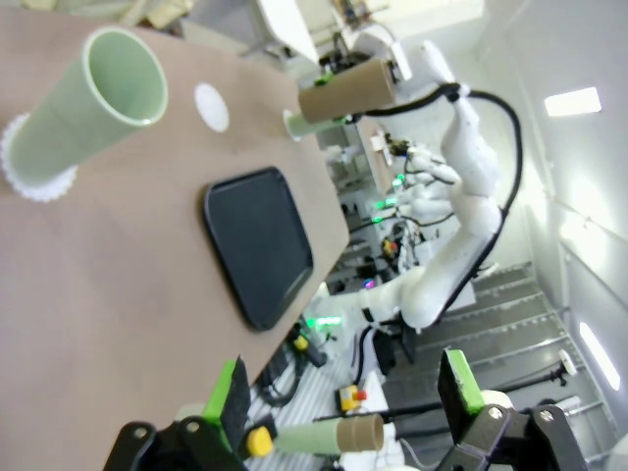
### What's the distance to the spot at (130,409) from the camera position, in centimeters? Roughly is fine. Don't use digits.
Thirty-two centimetres

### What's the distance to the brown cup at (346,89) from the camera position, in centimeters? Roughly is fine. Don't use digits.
Fifty-five centimetres

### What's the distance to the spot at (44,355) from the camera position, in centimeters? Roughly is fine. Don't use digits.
Twenty-five centimetres

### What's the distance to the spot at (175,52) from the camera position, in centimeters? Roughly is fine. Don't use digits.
Fifty-four centimetres

